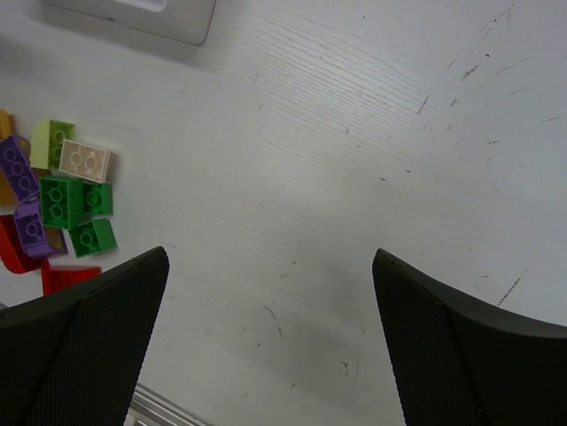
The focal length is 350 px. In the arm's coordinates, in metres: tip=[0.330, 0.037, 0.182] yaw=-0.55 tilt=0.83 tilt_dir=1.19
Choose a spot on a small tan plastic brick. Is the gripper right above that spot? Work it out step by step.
Small tan plastic brick: pixel (85, 161)
Spot straight below the gripper: (311, 223)
Offset right in the image ≈ -0.215 m
Offset up in the image ≈ 0.057 m
Image right, in the arm's axes = (cos(yaw), sin(yaw)) = (cos(-0.55), sin(-0.55)) = (0.853, -0.523)
Image up, in the arm's axes = (-sin(yaw), cos(yaw)) = (0.523, 0.853)
Move = offset right × image right + offset up × image up = -0.215 × (0.853, -0.523) + 0.057 × (0.523, 0.853) = (-0.154, 0.161) m
Goal = tip + move = (0.330, 0.037) + (-0.154, 0.161) = (0.176, 0.198) m
Length of the move = √((-0.154)² + 0.161²) = 0.223 m
Lined up (within 0.02 m)? 0.223 ≥ 0.02, so no
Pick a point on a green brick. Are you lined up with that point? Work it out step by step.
Green brick: pixel (91, 237)
Spot straight below the gripper: (311, 223)
Offset right in the image ≈ -0.213 m
Offset up in the image ≈ -0.016 m
Image right, in the arm's axes = (cos(yaw), sin(yaw)) = (cos(-0.55), sin(-0.55)) = (0.853, -0.523)
Image up, in the arm's axes = (-sin(yaw), cos(yaw)) = (0.523, 0.853)
Move = offset right × image right + offset up × image up = -0.213 × (0.853, -0.523) + (-0.016) × (0.523, 0.853) = (-0.190, 0.098) m
Goal = tip + move = (0.330, 0.037) + (-0.190, 0.098) = (0.140, 0.135) m
Length of the move = √((-0.190)² + 0.098²) = 0.214 m
Lined up (within 0.02 m)? 0.214 ≥ 0.02, so no
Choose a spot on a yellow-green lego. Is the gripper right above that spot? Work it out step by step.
Yellow-green lego: pixel (50, 133)
Spot straight below the gripper: (311, 223)
Offset right in the image ≈ -0.246 m
Offset up in the image ≈ 0.083 m
Image right, in the arm's axes = (cos(yaw), sin(yaw)) = (cos(-0.55), sin(-0.55)) = (0.853, -0.523)
Image up, in the arm's axes = (-sin(yaw), cos(yaw)) = (0.523, 0.853)
Move = offset right × image right + offset up × image up = -0.246 × (0.853, -0.523) + 0.083 × (0.523, 0.853) = (-0.166, 0.199) m
Goal = tip + move = (0.330, 0.037) + (-0.166, 0.199) = (0.164, 0.236) m
Length of the move = √((-0.166)² + 0.199²) = 0.259 m
Lined up (within 0.02 m)? 0.259 ≥ 0.02, so no
